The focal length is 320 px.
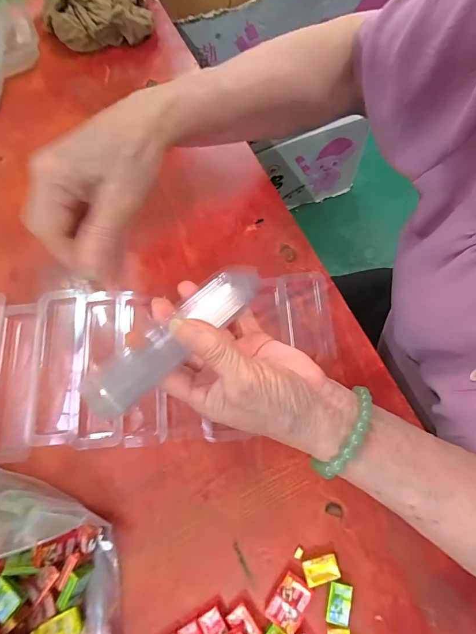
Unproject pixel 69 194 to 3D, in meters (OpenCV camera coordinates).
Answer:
(-0.107, -0.080, 0.221)

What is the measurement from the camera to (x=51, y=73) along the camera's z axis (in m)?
0.42

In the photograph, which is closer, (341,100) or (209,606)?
(209,606)

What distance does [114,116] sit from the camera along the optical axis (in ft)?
0.73

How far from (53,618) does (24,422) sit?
14.7 centimetres

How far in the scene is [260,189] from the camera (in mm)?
341

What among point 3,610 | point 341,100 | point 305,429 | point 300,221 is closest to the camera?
point 305,429

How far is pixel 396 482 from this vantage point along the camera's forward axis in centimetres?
19.7

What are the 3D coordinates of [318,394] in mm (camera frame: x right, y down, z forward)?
(56, 52, 210)

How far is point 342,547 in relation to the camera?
249 mm

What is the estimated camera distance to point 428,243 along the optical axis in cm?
27.1

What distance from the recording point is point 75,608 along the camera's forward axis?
0.26 meters

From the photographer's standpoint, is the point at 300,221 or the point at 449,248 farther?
the point at 300,221

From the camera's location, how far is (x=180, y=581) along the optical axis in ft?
0.85

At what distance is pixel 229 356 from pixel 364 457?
106mm

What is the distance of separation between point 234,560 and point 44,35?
0.62 m

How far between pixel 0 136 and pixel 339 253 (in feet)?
2.95

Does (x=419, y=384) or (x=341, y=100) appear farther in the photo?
(x=419, y=384)

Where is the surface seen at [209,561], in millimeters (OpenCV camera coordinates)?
(-20, 192, 259)

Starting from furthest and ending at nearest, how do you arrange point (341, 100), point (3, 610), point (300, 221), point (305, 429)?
point (300, 221)
point (341, 100)
point (3, 610)
point (305, 429)

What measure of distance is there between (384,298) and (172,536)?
0.40m

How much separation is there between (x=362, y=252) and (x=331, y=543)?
0.94 metres

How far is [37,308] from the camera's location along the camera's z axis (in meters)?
0.33
